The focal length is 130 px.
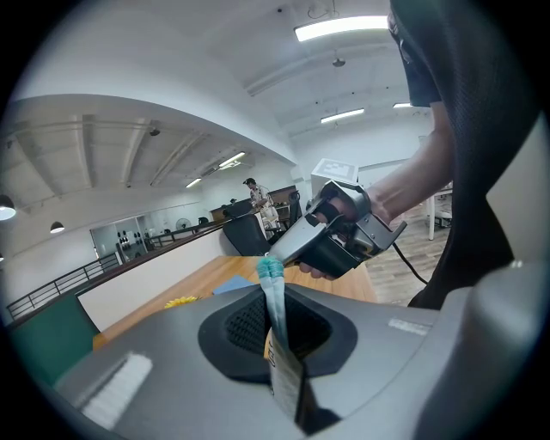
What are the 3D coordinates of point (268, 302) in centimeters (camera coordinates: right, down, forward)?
(-0.4, 6.2, 8.6)

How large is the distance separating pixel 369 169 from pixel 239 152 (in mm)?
4357

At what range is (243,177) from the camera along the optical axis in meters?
5.018

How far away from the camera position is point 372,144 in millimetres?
3132

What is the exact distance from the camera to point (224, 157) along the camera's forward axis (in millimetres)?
4421

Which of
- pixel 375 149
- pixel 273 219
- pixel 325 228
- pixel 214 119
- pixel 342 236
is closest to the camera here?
pixel 325 228

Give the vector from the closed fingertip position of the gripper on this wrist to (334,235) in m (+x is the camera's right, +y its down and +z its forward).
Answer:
(0.073, -0.032, 0.055)

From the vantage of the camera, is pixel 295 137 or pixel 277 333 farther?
pixel 295 137

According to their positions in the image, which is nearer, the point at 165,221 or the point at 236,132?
the point at 236,132

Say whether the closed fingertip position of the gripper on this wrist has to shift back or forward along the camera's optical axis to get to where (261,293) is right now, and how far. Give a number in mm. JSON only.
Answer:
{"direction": "back", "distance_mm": 23}

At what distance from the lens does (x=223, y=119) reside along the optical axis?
136.8cm

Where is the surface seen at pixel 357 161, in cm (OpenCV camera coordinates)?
(259.9, -177.2, 344.4)

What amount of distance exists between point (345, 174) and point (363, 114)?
4.896m

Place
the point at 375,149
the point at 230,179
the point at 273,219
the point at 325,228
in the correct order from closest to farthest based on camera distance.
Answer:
the point at 325,228 → the point at 273,219 → the point at 375,149 → the point at 230,179

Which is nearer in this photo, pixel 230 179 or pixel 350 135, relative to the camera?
pixel 350 135

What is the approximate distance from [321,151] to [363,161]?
1351mm

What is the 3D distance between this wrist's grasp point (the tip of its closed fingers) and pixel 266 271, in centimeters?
2.2

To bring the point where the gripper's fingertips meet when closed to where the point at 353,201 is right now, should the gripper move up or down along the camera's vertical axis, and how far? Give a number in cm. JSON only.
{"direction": "up", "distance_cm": 7.4}

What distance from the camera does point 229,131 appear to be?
4.956ft

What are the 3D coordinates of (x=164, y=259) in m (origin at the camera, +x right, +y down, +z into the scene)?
(-0.662, 0.244, 0.627)

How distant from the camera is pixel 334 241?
0.161m

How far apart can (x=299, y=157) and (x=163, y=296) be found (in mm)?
4647

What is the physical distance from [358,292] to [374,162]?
14.733 ft

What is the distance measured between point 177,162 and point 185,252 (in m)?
4.617

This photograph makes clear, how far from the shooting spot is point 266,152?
2680 millimetres

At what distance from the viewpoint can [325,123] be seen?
11.497 ft

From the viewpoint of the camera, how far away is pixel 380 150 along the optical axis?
307.8 centimetres
